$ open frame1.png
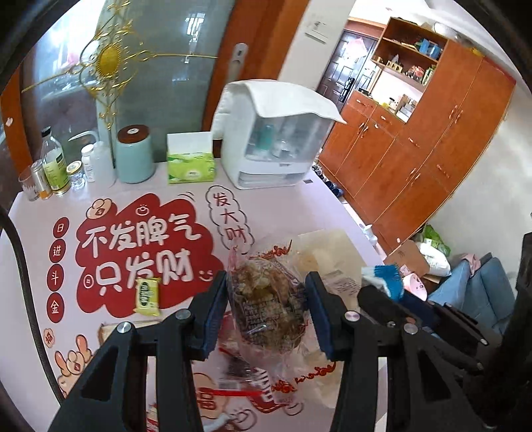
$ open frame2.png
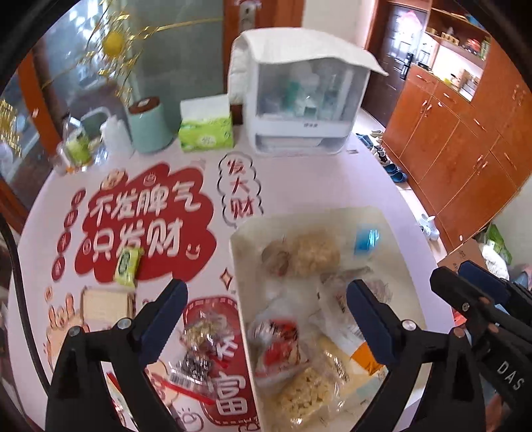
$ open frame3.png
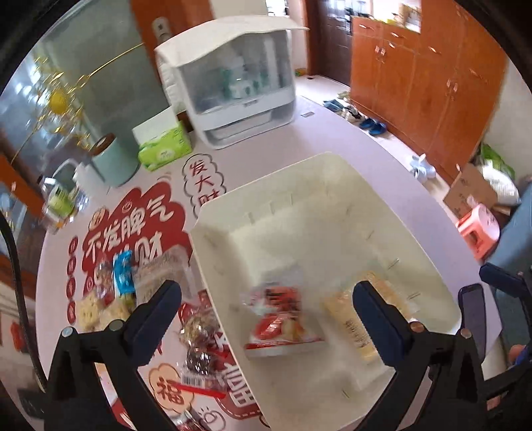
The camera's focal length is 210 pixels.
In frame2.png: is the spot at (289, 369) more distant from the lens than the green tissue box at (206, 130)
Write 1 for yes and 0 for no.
0
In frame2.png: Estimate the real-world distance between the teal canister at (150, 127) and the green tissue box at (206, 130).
14.7cm
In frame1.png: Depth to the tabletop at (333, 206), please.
65.4cm
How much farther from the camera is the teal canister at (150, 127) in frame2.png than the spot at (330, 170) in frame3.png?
9.3cm
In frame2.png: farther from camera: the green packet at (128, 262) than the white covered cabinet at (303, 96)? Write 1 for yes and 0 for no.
0
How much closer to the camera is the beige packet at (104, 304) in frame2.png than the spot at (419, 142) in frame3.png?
100.1cm
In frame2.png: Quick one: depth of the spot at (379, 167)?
49.3cm
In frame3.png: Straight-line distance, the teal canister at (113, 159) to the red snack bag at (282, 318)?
53.3cm
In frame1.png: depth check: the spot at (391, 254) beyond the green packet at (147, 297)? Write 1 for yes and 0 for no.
1
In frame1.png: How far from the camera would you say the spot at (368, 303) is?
11.3cm
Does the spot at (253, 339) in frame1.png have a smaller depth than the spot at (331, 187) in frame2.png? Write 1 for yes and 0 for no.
1
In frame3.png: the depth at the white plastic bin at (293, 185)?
30.9cm
